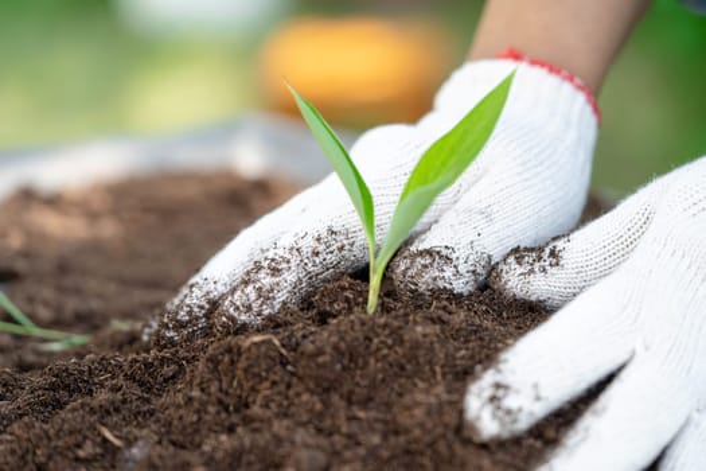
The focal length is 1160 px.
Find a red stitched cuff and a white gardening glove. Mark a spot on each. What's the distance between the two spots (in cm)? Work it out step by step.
Red stitched cuff: at (554, 71), depth ≈ 50.3 cm
White gardening glove: at (451, 229), depth ≈ 43.7 cm
Gap across the image ≈ 8.5 cm
Depth gap = 50.3 - 43.7 = 6.6 cm
Straight-line distance = √(gap across the image² + depth gap²) = √(8.5² + 6.6²) = 10.8 cm
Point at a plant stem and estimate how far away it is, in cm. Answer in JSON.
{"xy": [371, 277], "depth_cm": 40.1}
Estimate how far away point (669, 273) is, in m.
0.398
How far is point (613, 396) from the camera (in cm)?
37.2
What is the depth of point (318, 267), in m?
0.436
